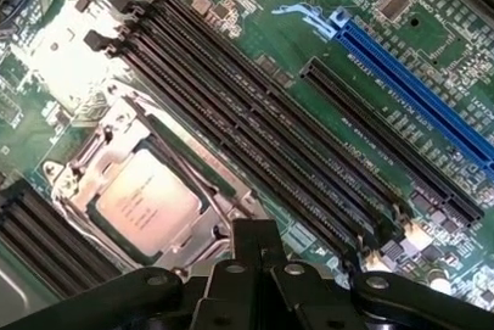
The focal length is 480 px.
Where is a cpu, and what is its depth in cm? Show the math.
Pixel: (147, 200)
Edge pixels: (115, 179), (179, 235)
Size in pixels = √((179 − 115)² + (235 − 179)²) = 85 px
True size ≈ 4.0 cm
Depth = focal length × true size ÷ size in pixels = 480 × 4.0 ÷ 85 = 22.6 cm
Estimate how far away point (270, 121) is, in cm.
20.2
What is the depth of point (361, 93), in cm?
19.4
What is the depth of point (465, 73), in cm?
18.3
